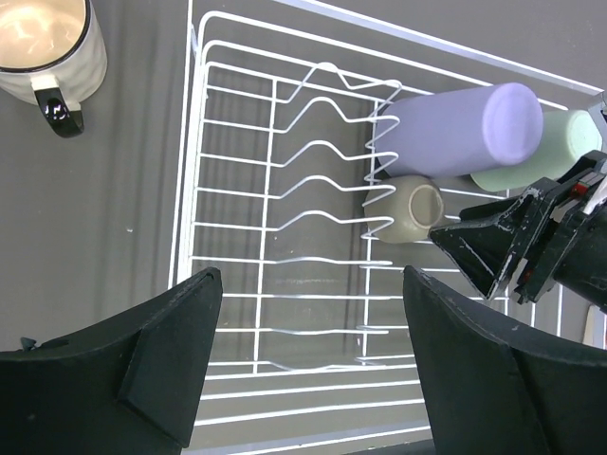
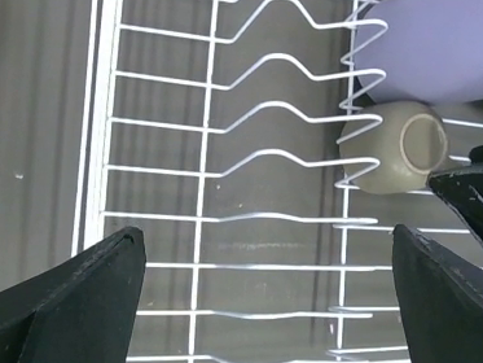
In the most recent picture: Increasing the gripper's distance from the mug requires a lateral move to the left.
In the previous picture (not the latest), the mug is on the right.
